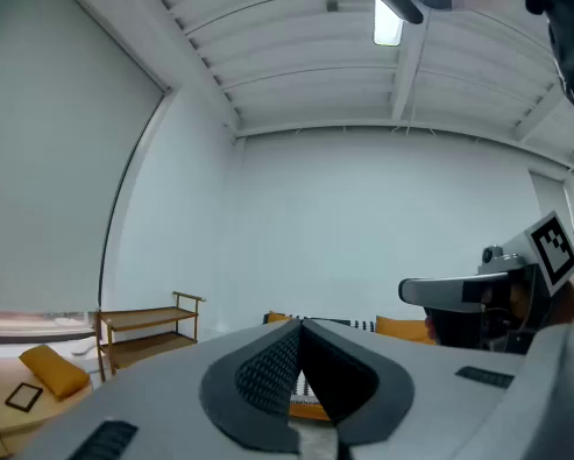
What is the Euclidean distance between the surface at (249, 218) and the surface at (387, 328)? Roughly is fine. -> Approx. 5 feet
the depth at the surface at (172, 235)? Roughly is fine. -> Approx. 4 feet
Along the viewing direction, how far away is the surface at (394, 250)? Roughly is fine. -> Approx. 5 feet
